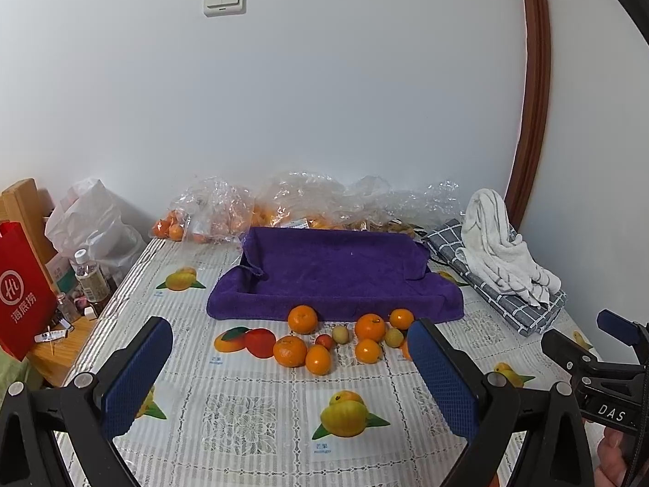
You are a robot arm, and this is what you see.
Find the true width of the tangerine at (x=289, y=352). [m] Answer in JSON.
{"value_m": 0.041}
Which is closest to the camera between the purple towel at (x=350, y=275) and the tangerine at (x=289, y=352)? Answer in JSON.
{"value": "tangerine"}
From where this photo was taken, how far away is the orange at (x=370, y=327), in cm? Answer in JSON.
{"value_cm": 35.1}
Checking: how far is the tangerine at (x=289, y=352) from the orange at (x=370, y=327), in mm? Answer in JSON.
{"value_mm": 112}
